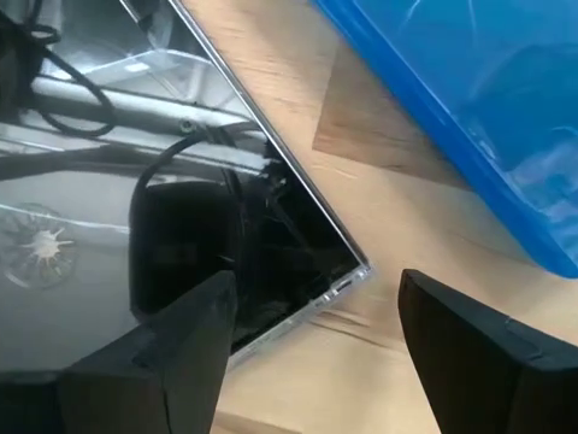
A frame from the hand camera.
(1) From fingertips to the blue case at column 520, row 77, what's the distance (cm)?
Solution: About 7.3 centimeters straight-line.
